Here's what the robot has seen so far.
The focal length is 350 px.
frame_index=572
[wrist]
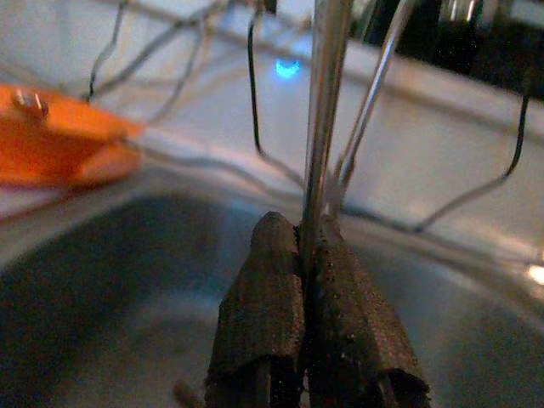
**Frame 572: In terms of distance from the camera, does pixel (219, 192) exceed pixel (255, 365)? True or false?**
True.

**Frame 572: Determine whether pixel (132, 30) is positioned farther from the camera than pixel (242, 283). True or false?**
True.

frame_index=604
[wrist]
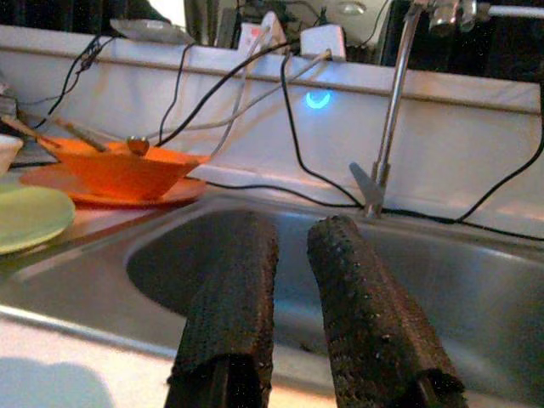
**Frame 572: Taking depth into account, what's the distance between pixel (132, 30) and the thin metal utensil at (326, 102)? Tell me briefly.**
50.0 cm or so.

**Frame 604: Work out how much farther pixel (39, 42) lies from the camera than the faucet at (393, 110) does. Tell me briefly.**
The gap is 11.6 cm.

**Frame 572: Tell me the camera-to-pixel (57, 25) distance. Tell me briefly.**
That's 47.5 cm.

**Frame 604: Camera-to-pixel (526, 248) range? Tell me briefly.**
About 47.5 cm.

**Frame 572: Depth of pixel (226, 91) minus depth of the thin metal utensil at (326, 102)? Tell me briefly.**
Pixel (226, 91) sits 42.4 cm further back.

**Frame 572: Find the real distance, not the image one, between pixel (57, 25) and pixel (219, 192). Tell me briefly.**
I get 33.1 cm.

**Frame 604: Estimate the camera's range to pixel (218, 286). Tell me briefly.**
Maybe 6.9 cm.

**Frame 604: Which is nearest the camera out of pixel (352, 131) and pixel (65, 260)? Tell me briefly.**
Pixel (65, 260) is nearer.

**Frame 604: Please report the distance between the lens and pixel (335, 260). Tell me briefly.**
Depth: 8.2 cm.

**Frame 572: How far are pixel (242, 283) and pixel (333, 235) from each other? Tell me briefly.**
Best guess: 2.7 cm.

